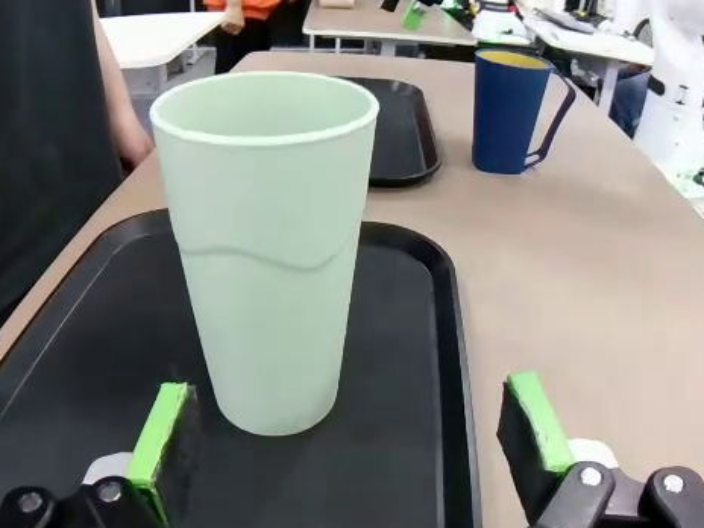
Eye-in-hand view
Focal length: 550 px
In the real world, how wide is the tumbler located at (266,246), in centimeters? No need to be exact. Maybe 7cm.
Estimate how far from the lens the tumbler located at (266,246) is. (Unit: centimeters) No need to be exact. 19cm.
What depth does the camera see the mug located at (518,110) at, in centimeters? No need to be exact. Maybe 51cm.
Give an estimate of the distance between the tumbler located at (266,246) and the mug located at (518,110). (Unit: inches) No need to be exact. Close to 15in.
